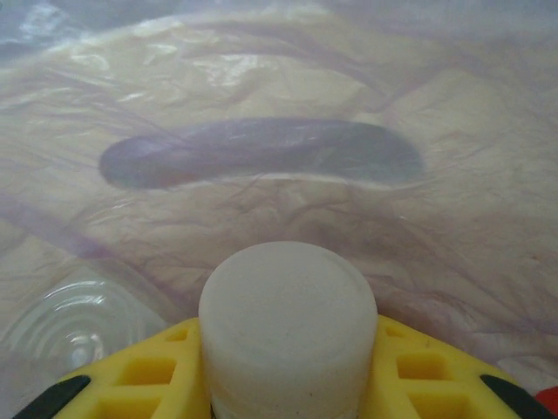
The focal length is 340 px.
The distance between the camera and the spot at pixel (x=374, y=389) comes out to 6.1 centimeters.
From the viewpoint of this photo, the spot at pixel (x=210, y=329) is 6.5 centimeters away.
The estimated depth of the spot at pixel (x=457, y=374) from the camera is 6.2 centimeters.
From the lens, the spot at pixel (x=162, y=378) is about 6.9 centimeters away.
